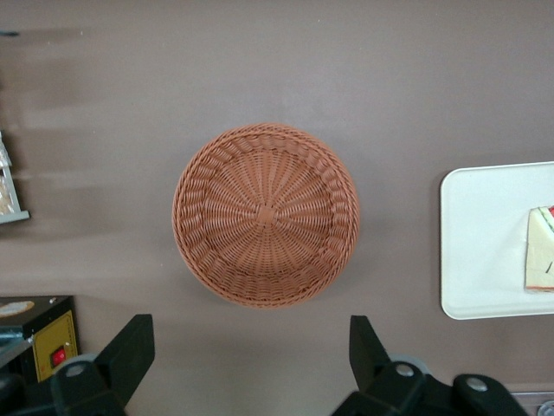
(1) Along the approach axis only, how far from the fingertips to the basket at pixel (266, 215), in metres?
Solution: About 0.406 metres.
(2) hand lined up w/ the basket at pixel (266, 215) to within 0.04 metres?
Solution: Yes.
